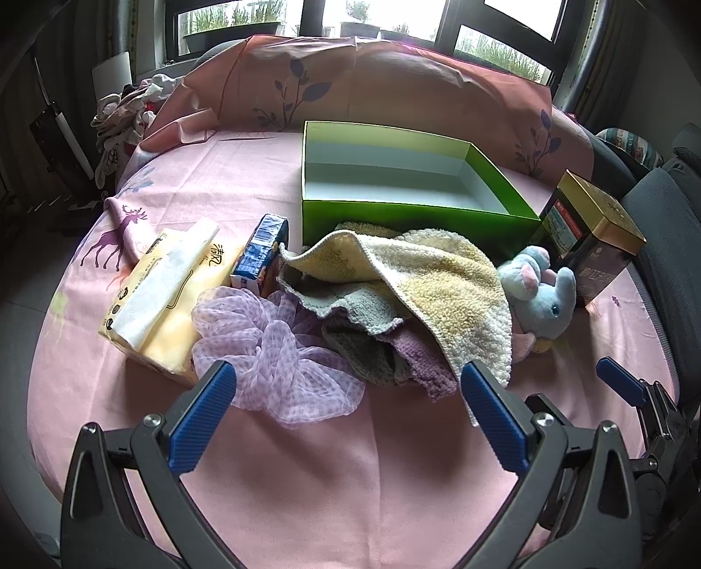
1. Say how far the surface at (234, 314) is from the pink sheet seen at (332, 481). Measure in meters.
0.130 meters
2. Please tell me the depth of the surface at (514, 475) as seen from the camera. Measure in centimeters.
15.2 centimeters
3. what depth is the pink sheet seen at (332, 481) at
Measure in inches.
5.8 inches
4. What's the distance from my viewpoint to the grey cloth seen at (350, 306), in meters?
0.171 meters
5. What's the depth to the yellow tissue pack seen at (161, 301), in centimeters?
15.0 centimeters
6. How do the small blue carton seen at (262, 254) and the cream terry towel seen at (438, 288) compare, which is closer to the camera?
The cream terry towel
